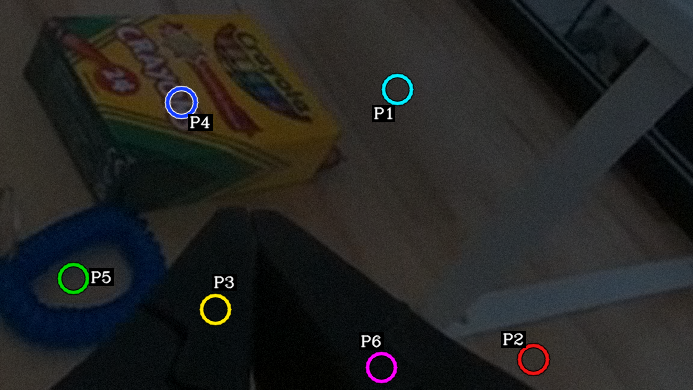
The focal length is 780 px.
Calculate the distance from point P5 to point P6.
Best guess: 0.179 metres.

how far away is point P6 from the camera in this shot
Looks like 0.067 metres.

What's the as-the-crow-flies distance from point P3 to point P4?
Looks like 0.199 metres.

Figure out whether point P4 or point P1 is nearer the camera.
The nearer one is point P4.

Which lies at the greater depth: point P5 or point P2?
Farther: point P2

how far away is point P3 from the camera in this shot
0.075 metres.

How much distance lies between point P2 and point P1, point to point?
They're about 0.151 metres apart.

